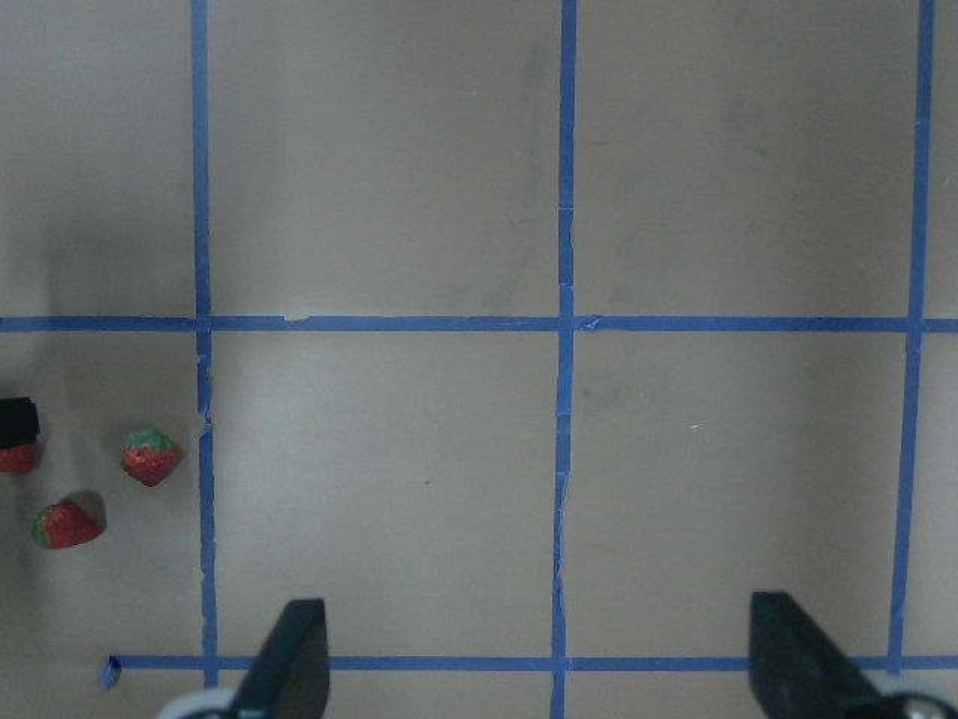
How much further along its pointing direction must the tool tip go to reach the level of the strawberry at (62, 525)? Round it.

11 in

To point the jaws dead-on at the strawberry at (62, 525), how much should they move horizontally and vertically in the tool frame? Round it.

Left by 11 in / down by 3 in

